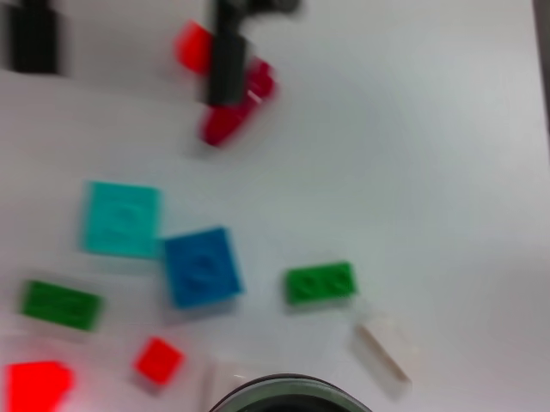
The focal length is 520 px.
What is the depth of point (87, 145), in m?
0.255
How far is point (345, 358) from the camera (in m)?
0.240
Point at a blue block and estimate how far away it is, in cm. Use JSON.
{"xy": [203, 278], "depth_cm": 23.4}
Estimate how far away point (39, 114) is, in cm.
25.7
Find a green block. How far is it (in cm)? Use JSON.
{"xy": [71, 308], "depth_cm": 22.6}
